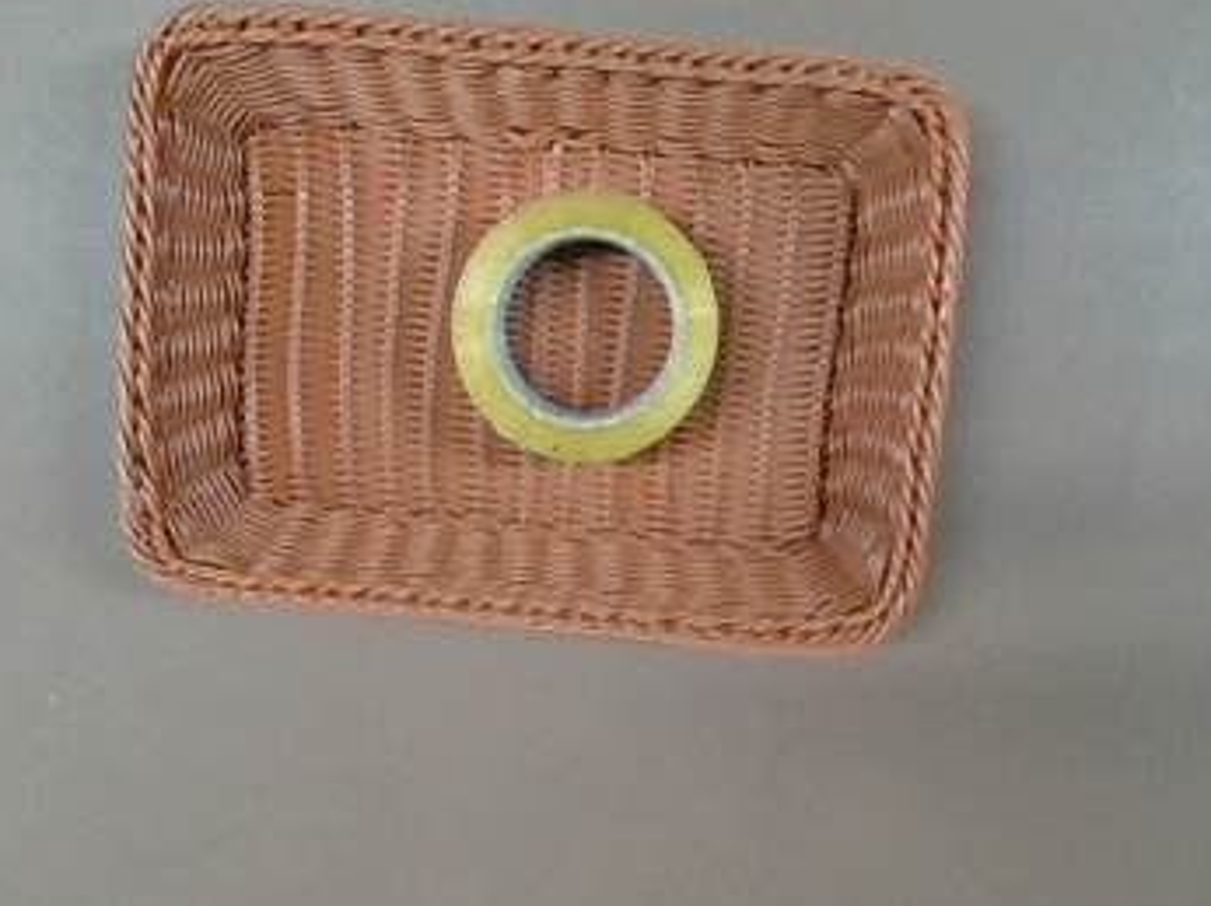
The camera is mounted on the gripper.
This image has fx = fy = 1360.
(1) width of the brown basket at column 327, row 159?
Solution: 24.4 centimeters
